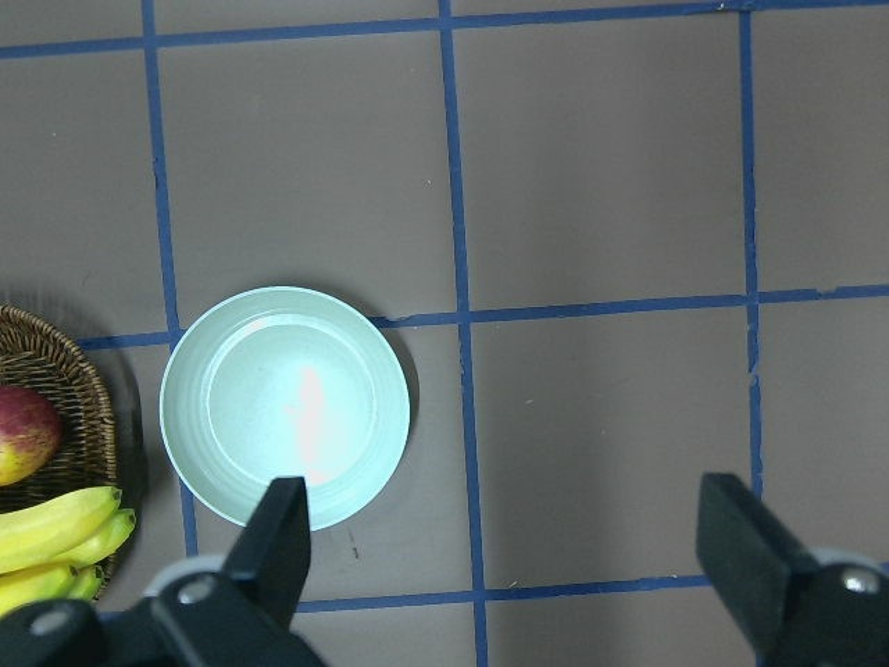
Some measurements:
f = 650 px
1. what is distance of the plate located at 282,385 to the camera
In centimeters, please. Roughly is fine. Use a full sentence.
The distance from the camera to the plate located at 282,385 is 53 cm.
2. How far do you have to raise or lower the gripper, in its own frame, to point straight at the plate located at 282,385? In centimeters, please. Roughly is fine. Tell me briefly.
It's 8 cm down.
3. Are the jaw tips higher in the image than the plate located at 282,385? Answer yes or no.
No.
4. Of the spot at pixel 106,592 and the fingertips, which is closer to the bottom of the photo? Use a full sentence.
The spot at pixel 106,592 is closer to the bottom edge than the fingertips.
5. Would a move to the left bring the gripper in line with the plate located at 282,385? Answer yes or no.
yes
